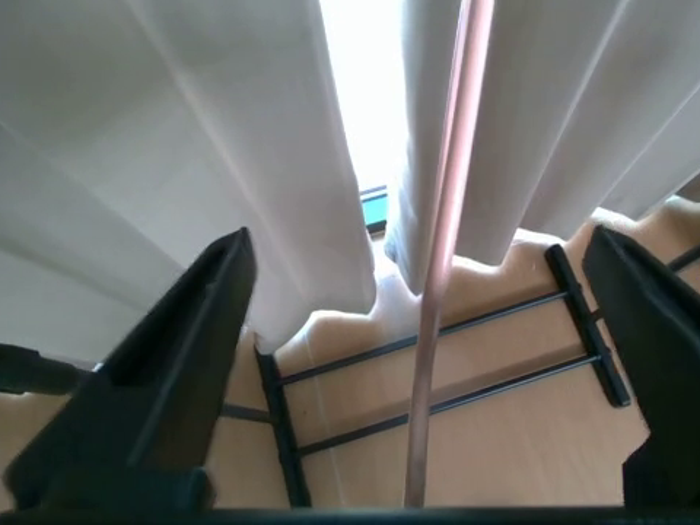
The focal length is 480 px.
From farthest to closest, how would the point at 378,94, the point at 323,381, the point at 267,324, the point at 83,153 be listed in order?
the point at 323,381 → the point at 267,324 → the point at 378,94 → the point at 83,153

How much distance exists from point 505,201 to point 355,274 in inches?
12.29

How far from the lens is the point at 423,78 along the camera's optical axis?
48.5 centimetres

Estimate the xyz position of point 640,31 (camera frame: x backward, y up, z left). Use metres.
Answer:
(-0.559, 0.286, -0.359)

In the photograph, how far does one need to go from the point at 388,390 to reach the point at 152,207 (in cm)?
75.3

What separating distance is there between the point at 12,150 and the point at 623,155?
2.763 ft

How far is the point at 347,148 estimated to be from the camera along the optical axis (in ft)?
1.84

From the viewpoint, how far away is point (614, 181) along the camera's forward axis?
859mm

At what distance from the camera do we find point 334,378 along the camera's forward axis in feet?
3.75

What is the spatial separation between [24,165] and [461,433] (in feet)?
3.10

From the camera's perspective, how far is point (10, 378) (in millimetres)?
345

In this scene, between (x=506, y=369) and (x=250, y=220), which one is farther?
(x=506, y=369)

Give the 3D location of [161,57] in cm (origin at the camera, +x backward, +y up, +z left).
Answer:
(-41.4, 17.2, 15.8)

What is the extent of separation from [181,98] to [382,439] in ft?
2.85

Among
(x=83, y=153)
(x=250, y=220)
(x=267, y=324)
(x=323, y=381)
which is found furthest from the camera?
(x=323, y=381)

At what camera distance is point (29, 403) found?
1.22m

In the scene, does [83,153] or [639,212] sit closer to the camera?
[83,153]

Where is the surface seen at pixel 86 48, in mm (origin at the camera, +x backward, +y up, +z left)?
(-365, 157, 192)

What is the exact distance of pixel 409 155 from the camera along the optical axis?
1.984 ft

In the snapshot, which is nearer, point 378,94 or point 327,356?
point 378,94

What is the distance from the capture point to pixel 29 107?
1.204 ft

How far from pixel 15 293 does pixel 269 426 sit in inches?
23.89

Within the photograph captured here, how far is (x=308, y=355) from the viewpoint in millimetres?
1170
